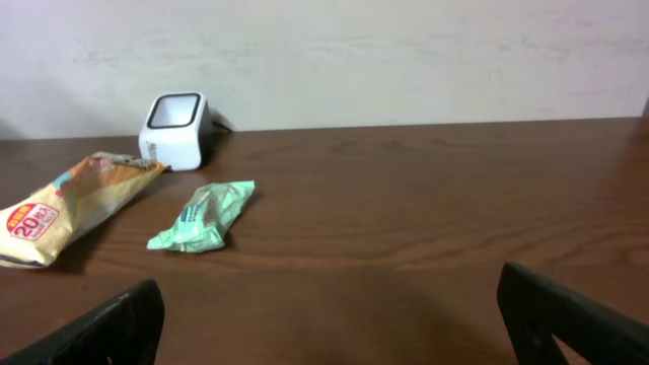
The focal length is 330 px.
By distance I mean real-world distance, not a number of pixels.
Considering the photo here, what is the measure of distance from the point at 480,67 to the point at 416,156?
0.658ft

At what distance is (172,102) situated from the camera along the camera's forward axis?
0.520 metres

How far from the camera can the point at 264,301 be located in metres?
0.288

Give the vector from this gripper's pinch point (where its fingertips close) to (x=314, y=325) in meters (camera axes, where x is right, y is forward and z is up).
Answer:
(-0.005, 0.170, -0.082)

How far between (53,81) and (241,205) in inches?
18.74

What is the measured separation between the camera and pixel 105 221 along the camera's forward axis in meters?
0.401

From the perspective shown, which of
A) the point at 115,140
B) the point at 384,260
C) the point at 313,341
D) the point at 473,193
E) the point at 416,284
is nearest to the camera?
the point at 313,341

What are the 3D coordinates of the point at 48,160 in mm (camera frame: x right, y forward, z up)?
(-463, 551, 35)

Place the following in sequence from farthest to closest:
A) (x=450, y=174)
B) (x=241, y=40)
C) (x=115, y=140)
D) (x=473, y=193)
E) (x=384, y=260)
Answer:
(x=115, y=140) > (x=241, y=40) > (x=450, y=174) > (x=473, y=193) > (x=384, y=260)

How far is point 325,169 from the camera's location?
0.478m

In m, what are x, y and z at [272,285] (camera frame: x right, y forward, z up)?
(-0.045, 0.303, -0.096)

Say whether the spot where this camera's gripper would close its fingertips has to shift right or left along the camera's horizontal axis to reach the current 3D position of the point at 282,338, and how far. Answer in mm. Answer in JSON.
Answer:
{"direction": "left", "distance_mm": 31}

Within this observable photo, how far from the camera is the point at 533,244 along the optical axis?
32.9 cm

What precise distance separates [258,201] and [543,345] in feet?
1.195

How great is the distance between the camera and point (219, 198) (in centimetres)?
37.3

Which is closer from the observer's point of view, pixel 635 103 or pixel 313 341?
pixel 313 341

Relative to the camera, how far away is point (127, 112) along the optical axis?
605 mm

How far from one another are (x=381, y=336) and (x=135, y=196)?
37.0 centimetres

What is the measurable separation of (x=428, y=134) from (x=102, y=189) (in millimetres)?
484

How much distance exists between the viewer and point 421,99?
0.577 metres

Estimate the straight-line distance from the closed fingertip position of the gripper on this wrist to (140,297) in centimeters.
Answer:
4.8

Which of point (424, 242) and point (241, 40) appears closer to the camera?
point (424, 242)

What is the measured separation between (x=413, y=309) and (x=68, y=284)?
12.82 inches

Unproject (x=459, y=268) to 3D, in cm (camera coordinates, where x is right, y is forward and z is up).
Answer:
(13.0, 30.7, -8.2)

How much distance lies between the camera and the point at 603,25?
50.8cm

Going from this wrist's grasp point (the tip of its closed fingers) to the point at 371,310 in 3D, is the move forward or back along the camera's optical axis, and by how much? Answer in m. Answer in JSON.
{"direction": "forward", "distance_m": 0.179}

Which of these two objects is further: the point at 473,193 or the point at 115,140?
the point at 115,140
